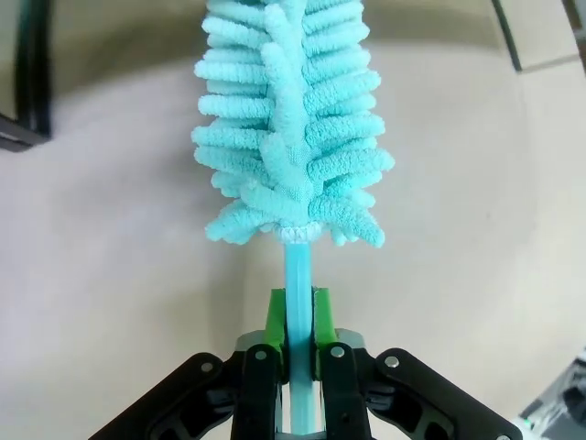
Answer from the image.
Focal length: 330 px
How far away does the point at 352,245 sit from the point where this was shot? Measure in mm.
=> About 212 millimeters
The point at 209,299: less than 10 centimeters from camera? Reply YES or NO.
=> NO
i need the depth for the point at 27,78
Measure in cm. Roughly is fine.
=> About 14 centimeters
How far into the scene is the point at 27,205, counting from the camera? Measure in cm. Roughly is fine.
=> About 15 centimeters
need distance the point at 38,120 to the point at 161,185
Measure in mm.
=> About 87 millimeters
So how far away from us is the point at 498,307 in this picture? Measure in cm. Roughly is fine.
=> About 27 centimeters
